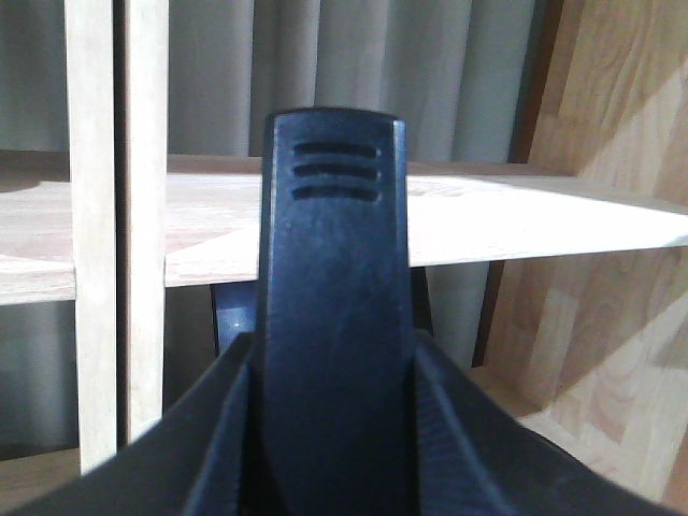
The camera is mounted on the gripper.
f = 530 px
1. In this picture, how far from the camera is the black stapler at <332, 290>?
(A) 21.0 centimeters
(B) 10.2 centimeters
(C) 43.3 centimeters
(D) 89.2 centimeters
(B)
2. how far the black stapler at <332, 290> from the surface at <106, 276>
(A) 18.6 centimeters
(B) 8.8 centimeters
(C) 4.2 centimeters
(A)
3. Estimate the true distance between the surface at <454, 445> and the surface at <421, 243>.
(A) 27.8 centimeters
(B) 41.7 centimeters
(A)
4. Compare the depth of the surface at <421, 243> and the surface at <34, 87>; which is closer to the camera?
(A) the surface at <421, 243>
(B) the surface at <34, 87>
(A)
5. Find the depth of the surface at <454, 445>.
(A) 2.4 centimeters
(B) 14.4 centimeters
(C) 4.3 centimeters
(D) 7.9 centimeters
(D)
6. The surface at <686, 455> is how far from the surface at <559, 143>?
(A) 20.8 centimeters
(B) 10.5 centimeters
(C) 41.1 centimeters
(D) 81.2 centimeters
(C)
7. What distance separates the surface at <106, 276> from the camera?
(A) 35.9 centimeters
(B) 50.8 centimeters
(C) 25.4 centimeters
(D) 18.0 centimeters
(C)
